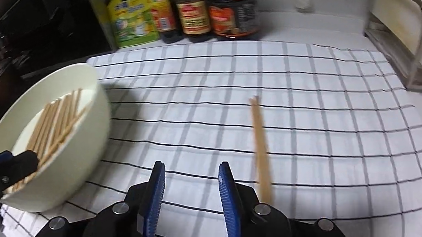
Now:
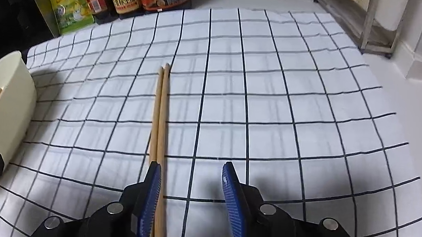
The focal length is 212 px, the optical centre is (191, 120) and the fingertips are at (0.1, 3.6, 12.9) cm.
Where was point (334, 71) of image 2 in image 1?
[388, 111]
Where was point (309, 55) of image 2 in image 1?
[369, 95]
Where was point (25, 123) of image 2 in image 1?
[105, 141]
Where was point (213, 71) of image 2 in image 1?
[297, 107]
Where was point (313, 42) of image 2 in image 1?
[371, 82]
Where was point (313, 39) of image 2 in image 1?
[371, 79]
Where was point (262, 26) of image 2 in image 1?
[330, 64]
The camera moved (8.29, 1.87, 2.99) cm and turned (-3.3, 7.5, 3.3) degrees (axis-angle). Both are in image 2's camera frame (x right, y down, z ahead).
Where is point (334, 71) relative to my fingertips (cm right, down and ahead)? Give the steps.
In image 1: (388, 111)
Lens distortion: too large to triangulate
Depth ≈ 21.3 cm
Right of the camera ≈ 17.8 cm
Down from the camera ≈ -6.1 cm
From the fingertips = (right, down, depth) − fingertips = (17.8, -6.1, 21.3) − (0.1, 3.6, 12.9) = (17.7, -9.7, 8.4) cm
Between the fingers? no
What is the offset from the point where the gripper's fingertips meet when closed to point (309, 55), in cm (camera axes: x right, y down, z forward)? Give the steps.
In image 1: (369, 95)
Lens distortion: large, but it mostly cancels out here
Without the rotation = (369, 95) rotated by (3.3, -7.5, -3.3) degrees = (326, 77)
Parallax in y = 77 − 55 = 22 px
Pixels from centre = 77 − 120 = -43 px
Depth = (focal length × move down − pixels from centre × move ahead) ÷ parallax = (212 × 1.87 − (-43) × 2.99) ÷ 22 = (396.44 − (-128.57)) ÷ 22 = 525.01 ÷ 22 = 23.9 cm
Right of the camera ≈ 15.6 cm
Down from the camera ≈ -8.6 cm
From the fingertips = (right, down, depth) − fingertips = (15.6, -8.6, 23.9) − (0.1, 3.6, 12.9) = (15.5, -12.2, 11.0) cm
Between the fingers? no
